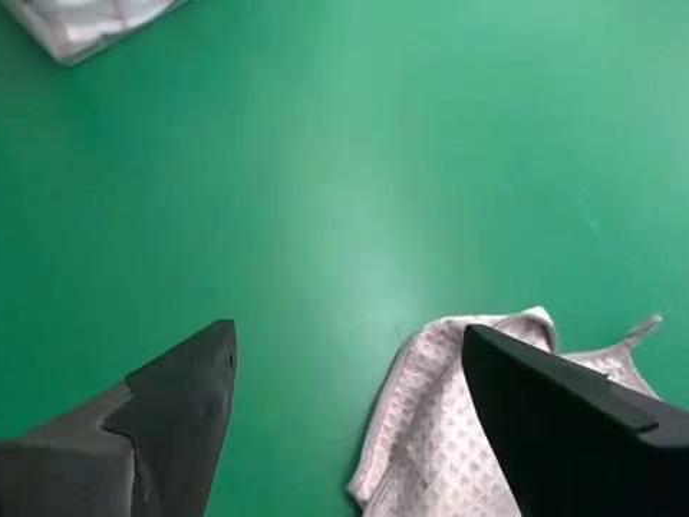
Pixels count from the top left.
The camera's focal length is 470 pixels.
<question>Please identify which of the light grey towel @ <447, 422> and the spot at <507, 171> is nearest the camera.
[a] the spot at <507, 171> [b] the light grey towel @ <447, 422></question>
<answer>b</answer>
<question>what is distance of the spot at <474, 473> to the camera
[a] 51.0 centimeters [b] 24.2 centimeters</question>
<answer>b</answer>
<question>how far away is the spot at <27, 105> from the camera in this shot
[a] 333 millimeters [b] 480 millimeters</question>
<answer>a</answer>
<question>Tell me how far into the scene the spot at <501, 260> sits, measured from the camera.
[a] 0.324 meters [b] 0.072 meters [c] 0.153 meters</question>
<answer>a</answer>
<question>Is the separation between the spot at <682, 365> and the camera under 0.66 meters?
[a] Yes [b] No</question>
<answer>a</answer>
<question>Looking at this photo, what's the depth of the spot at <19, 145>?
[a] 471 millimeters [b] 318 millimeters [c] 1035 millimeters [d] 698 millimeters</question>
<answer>b</answer>
